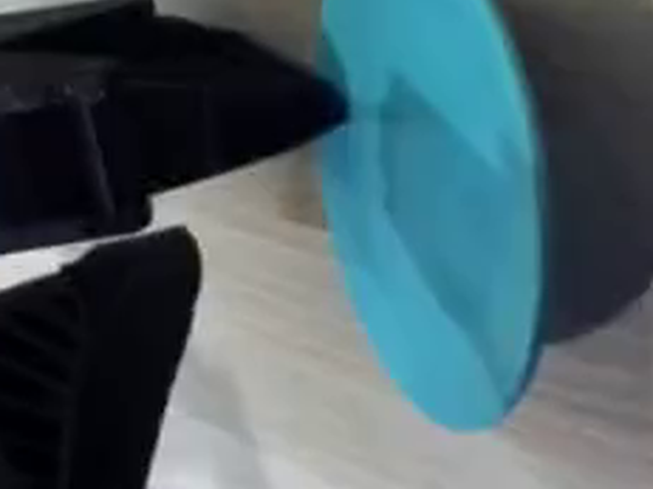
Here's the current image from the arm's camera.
Input: camera to the plate at (442, 202) distance pls
Reply in plain English.
Output: Depth: 22.4 centimeters.
Input: Which has the larger depth value, the surface at (179, 207) or the surface at (623, 77)? Reply in plain English.
Output: The surface at (179, 207), by depth.
Input: Depth to the surface at (377, 340), please. Reply in plain English.
Output: 26.7 centimeters.
Input: The surface at (507, 171) closer than the surface at (77, 72)?
Output: Yep
Input: For this image, is the surface at (549, 9) less than 40 centimeters away from the camera?
Output: Yep
Input: What's the distance from my viewpoint to the surface at (566, 55)? Reply in plain English.
Output: The camera is 22.5 centimeters from the surface at (566, 55).
